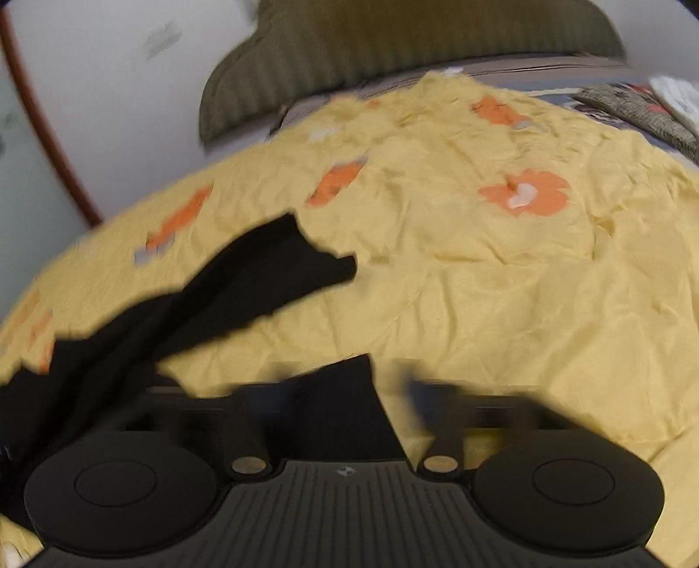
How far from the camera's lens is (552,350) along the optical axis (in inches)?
4.71

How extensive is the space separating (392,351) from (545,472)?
113 millimetres

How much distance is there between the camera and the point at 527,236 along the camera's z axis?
0.589 feet

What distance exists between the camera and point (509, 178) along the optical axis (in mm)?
254

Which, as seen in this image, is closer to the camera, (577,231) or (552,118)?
(577,231)

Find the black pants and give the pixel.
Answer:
(341, 401)

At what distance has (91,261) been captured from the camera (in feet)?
1.65

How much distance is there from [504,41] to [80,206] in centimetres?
211.3

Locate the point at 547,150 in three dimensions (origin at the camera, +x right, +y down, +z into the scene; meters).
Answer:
(0.211, -0.150, 0.273)

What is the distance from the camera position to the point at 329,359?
0.553ft

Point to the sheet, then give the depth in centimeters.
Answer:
(480, 284), 16.6 centimeters

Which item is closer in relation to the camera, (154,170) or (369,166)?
(369,166)

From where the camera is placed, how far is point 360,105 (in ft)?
1.82

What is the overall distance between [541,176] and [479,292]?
16.3 centimetres

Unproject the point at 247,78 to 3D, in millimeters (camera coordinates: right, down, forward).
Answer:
(-377, -814, 1008)

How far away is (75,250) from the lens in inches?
26.39

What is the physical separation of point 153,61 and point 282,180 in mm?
1196

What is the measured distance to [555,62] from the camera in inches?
30.93
